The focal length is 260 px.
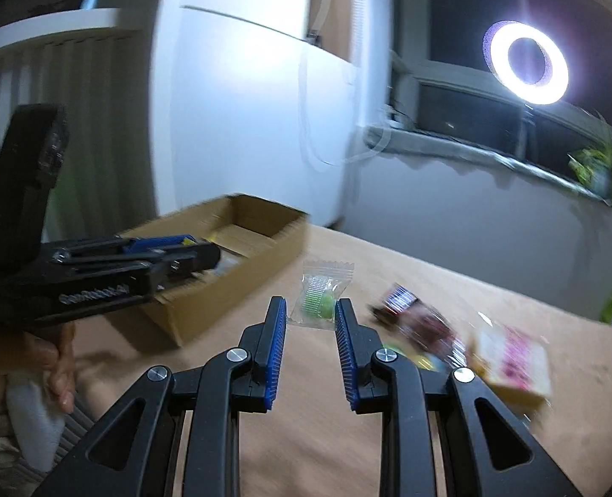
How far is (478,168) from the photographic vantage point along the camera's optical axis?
616 millimetres

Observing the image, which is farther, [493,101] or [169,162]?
[493,101]

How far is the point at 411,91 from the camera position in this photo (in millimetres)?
1216

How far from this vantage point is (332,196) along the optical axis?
817mm

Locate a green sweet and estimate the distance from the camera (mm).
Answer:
[321,296], 130 mm

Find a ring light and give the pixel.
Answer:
(529,62)

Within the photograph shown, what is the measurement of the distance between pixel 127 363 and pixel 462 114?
166.5cm

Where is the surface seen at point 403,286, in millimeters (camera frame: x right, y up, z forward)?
(136, -53, 345)

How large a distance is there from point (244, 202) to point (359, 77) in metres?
0.605

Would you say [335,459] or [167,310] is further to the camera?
[167,310]

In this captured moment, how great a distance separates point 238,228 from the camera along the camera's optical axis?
45.7 cm

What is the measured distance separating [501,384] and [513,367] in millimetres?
27

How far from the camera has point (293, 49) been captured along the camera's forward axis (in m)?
0.440

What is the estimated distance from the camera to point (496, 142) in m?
1.091

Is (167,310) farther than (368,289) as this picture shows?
No

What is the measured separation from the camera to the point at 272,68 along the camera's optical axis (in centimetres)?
42.0

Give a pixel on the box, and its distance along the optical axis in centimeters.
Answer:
[230, 285], 26.1 centimeters

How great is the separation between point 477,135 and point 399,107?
0.486 meters

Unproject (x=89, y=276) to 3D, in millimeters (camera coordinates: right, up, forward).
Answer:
(-86, -12, 77)

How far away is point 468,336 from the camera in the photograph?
0.256 m
